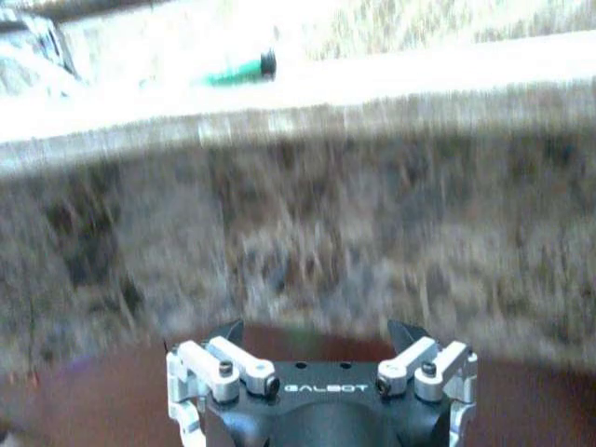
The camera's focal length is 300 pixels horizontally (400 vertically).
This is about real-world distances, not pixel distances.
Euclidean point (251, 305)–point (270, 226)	4 inches
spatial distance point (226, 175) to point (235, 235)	3 inches
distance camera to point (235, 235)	19 inches
